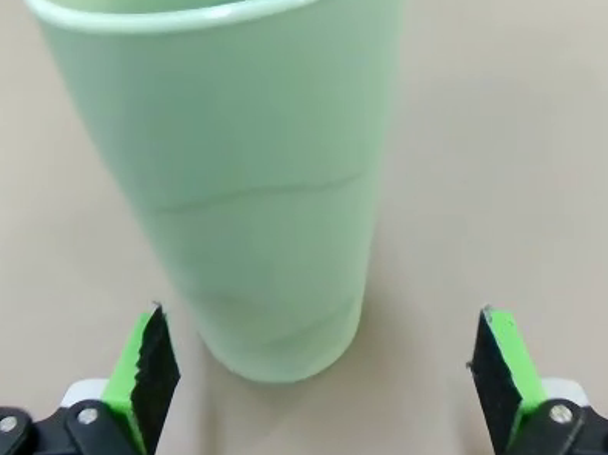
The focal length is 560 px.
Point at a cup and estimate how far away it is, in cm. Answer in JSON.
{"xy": [235, 111], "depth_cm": 10.2}
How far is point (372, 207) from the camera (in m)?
0.16
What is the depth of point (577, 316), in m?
0.21
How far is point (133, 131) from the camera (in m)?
0.11
